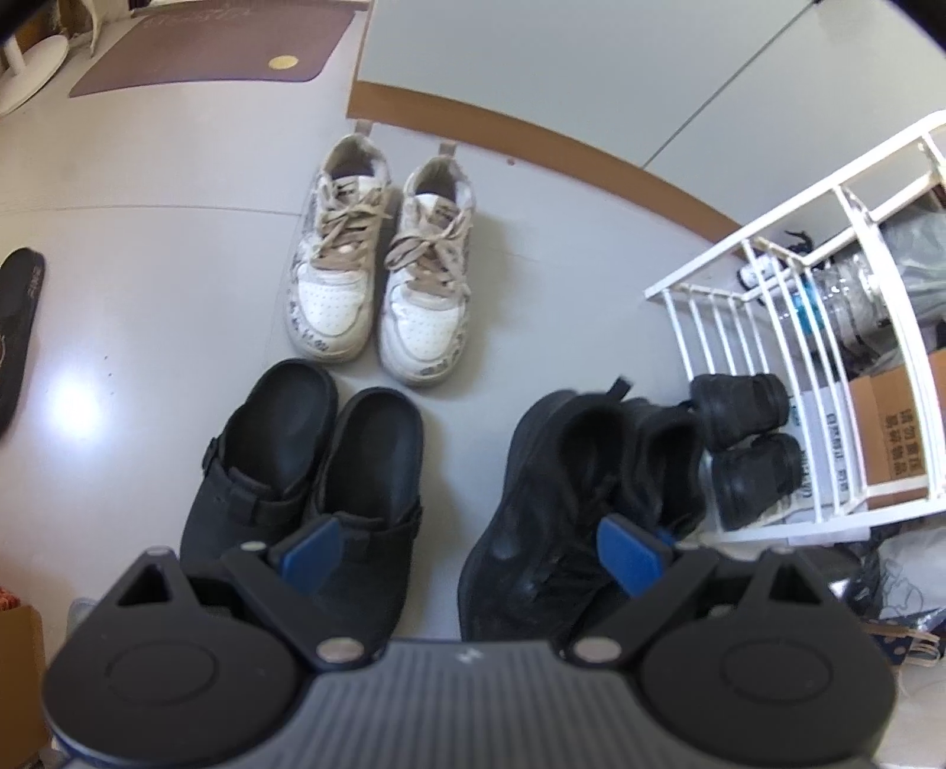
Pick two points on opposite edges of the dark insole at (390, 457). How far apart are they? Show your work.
True size: about 8.8 cm
Edges: (337, 446), (420, 464)
Apparent size = sqrt((420 - 337)^2 + (464 - 446)^2) = 85 px
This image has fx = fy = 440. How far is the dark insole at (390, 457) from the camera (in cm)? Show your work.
Depth = focal length * true size / apparent size = 440 * 8.8 / 85 = 45.6 cm
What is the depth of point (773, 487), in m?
0.52
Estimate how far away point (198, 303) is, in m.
0.44
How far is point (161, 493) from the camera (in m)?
0.38
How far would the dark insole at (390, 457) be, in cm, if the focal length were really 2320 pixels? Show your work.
Depth = focal length * true size / apparent size = 2320 * 8.8 / 85 = 240.2 cm
